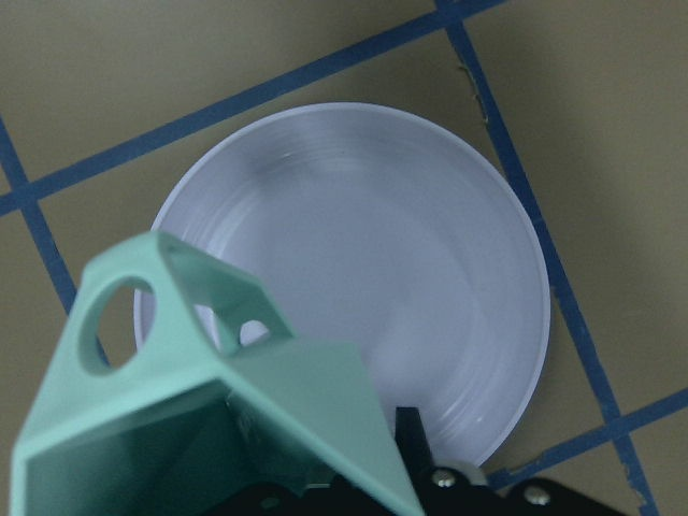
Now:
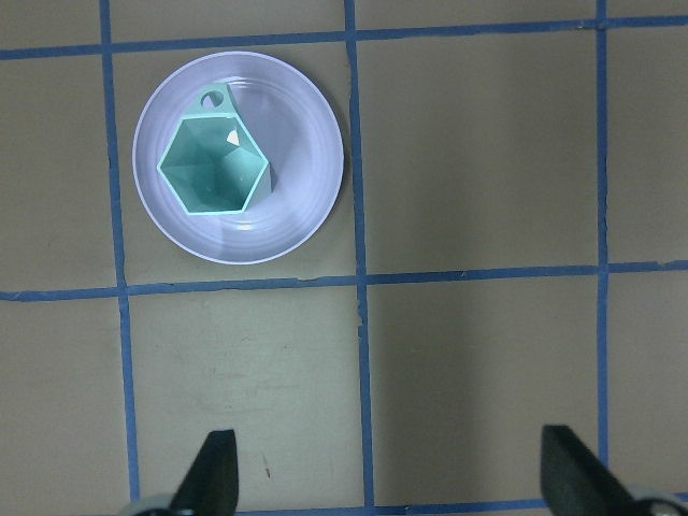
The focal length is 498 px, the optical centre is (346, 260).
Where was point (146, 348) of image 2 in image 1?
out of view
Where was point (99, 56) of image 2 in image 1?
[17, 211]
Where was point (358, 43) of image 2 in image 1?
[465, 21]
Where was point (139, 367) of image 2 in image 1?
out of view
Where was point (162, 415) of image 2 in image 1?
out of view
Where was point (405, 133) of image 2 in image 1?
[604, 148]
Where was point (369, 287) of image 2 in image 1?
[635, 435]
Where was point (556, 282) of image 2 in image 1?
out of view
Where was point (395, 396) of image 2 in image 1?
out of view
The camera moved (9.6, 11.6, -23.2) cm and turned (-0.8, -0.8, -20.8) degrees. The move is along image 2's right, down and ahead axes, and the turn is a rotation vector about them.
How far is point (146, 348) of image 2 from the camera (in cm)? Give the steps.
Same point in image 1: out of view, so can't triangulate
Estimated depth ≈ 51.1 cm
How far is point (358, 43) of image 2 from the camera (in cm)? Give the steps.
Same point in image 1: (465, 21)
Lens distortion: small
Corrected for the turn = (465, 21) rotated by (0.8, 0.8, 20.8) degrees = (552, 71)
Disparity in x = 552 − 358 = 194 px
Pixels from centre = 552 − 346 = 206 px
Depth = (focal length × move right − pixels from centre × move ahead) / disparity = (498 × 9.6 − 206 × (-23.2)) / 194 = (4780.8 − (-4779.2)) / 194 = 9560 / 194 = 49.3 cm
